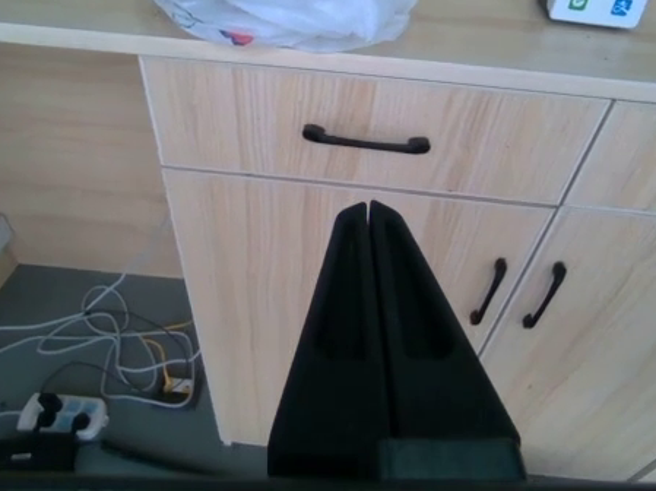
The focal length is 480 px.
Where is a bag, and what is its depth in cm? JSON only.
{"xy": [329, 10], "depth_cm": 36.4}
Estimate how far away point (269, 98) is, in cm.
46.7
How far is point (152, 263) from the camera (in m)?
1.349
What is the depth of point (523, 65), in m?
0.446
